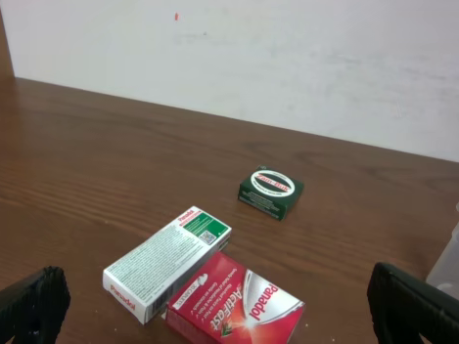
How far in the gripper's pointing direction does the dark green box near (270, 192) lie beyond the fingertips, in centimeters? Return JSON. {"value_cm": 26.1}
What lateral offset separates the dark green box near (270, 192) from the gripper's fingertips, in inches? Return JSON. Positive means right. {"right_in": 2.8}
